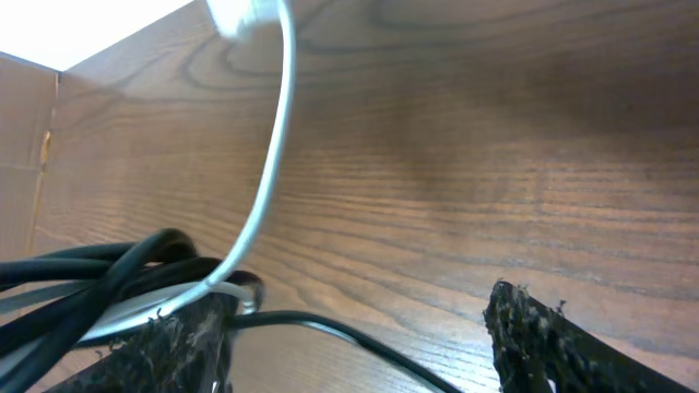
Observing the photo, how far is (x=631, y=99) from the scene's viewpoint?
18.4 cm

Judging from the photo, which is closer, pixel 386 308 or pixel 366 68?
pixel 386 308

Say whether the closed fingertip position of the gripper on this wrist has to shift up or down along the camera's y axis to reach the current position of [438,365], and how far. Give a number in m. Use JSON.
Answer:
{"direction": "down", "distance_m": 0.074}

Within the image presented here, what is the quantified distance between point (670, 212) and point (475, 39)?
0.15 m

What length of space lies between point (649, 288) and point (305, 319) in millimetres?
224

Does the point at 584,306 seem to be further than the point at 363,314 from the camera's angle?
No

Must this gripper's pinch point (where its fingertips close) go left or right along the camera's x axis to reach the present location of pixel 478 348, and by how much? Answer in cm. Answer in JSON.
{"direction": "right", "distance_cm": 8.0}

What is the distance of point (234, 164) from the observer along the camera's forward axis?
369 mm

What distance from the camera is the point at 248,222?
1.086 feet

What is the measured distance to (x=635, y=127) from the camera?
0.18 meters

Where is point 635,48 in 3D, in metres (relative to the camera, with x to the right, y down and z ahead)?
(0.153, -0.077, 0.186)

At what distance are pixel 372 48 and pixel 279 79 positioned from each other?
0.346ft

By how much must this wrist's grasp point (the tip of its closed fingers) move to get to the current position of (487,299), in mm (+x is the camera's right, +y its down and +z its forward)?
(85, 28, 118)

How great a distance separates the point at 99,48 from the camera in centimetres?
62.1

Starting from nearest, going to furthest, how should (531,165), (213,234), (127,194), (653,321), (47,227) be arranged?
1. (653,321)
2. (531,165)
3. (213,234)
4. (127,194)
5. (47,227)

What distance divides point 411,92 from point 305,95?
0.11 meters

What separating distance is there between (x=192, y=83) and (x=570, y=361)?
0.47 metres

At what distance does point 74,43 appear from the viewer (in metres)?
0.61

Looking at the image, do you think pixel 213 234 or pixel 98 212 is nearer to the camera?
pixel 213 234

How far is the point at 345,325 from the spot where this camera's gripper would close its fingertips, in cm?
18.4

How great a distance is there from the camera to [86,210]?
582 mm

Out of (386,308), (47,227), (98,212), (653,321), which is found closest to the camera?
(653,321)

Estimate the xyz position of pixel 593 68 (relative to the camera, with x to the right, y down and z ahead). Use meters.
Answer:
(0.138, -0.070, 0.195)

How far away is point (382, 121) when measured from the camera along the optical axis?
0.888 feet

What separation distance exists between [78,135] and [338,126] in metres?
0.60

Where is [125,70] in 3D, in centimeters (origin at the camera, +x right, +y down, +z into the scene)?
(-35.1, -19.8, 55.8)

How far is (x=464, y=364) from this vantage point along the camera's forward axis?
215 mm
